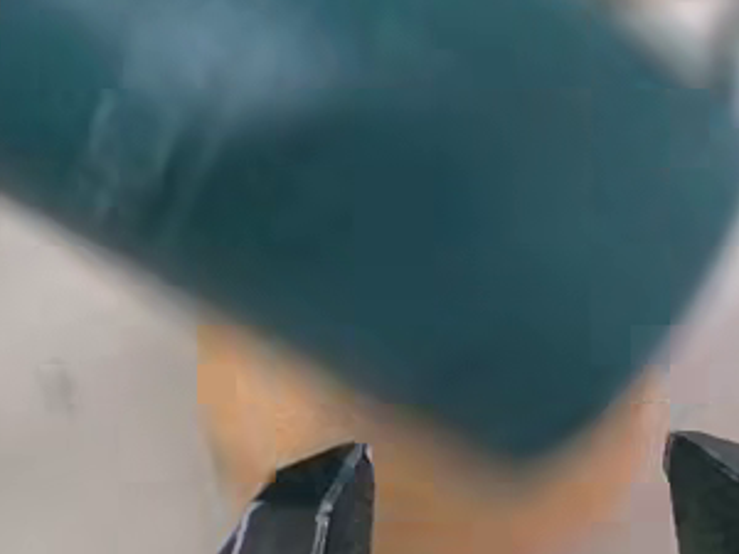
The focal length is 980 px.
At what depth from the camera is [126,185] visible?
12.2 centimetres

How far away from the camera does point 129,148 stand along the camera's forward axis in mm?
120

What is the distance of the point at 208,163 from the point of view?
0.391 feet

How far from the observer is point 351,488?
85 millimetres

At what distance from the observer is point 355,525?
0.085 meters

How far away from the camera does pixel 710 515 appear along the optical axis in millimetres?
84

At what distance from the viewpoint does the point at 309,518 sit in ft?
0.248
